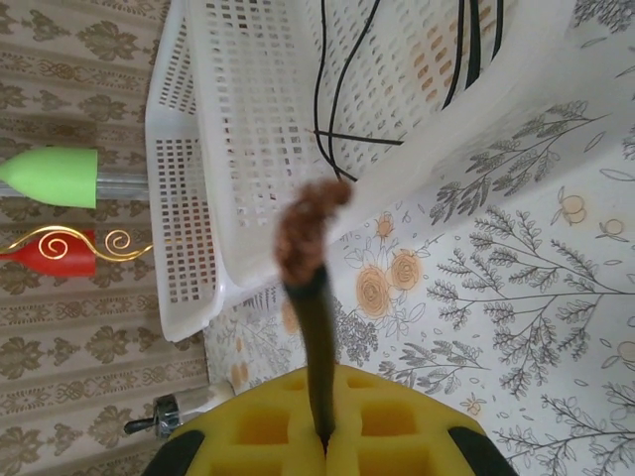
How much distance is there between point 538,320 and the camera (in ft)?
0.657

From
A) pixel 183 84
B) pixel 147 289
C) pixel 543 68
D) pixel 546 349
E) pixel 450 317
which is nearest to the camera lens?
pixel 543 68

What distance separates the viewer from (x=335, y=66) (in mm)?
336

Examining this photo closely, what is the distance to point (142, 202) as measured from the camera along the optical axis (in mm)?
837

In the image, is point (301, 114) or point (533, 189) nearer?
point (533, 189)

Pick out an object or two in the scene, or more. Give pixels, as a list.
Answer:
- black cable (317,337)

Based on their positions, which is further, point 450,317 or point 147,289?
point 147,289

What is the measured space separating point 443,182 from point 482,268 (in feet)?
0.197

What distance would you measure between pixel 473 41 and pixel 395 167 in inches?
5.25

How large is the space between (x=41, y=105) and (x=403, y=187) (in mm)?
668

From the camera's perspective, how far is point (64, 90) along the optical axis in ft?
1.873

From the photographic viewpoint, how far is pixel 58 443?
2.041 ft

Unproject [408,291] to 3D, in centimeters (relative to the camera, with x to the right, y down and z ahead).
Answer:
(6.3, 3.8, 27.9)

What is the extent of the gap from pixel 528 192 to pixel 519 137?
30mm

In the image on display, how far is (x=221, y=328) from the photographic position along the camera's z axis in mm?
631

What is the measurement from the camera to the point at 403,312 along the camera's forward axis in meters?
0.283

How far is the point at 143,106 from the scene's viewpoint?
636 mm

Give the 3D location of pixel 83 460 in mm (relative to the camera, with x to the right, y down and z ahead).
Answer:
(-390, 368, 631)
